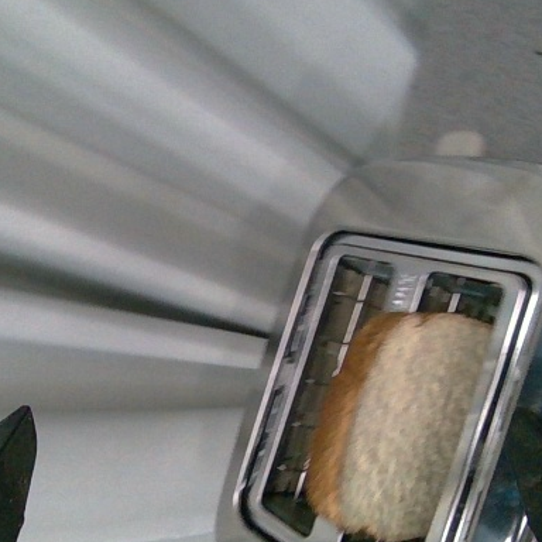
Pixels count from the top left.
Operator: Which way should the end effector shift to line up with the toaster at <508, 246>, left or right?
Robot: Right for the toaster at <508, 246>.
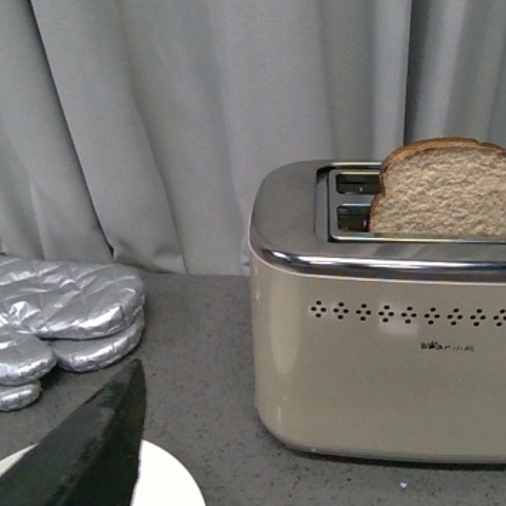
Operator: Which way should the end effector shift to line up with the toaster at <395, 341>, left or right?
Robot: Right for the toaster at <395, 341>.
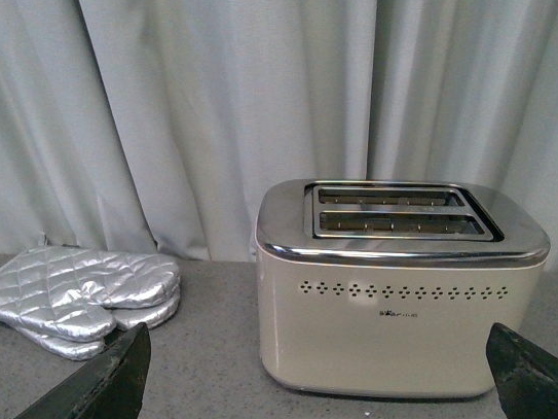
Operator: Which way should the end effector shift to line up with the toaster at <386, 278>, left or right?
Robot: Right for the toaster at <386, 278>.
